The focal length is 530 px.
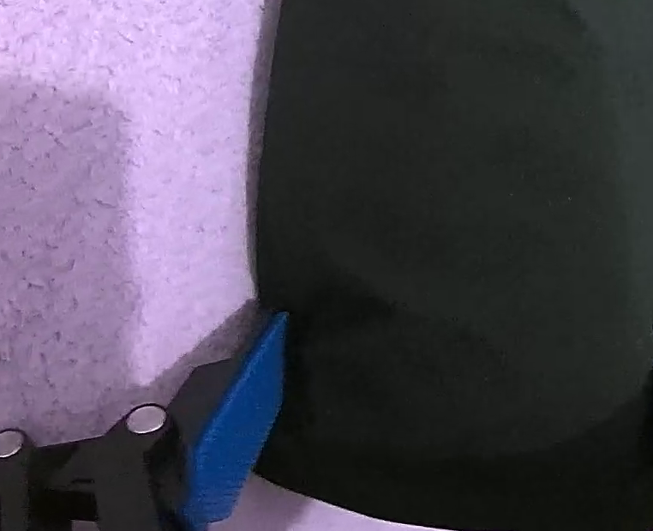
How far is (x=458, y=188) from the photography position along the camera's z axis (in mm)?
96

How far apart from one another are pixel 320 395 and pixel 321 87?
0.065m

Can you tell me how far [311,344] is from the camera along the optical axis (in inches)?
4.37

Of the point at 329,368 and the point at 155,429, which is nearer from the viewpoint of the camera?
the point at 155,429

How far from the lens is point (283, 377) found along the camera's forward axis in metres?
0.113

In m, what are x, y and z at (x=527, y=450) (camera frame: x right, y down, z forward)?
(0.035, 0.036, 0.090)

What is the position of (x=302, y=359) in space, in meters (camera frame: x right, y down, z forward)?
(-0.006, 0.020, 0.113)

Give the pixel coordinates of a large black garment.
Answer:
(492, 111)

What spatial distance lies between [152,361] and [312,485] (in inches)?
1.75

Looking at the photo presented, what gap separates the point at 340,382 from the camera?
0.107m

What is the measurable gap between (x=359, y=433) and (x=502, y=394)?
30mm

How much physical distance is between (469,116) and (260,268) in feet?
0.179

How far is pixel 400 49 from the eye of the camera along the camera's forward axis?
0.101 m

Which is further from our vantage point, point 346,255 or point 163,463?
point 346,255

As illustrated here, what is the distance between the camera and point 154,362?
0.328 feet

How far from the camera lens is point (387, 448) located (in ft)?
0.332

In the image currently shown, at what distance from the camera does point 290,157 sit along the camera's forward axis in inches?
4.43
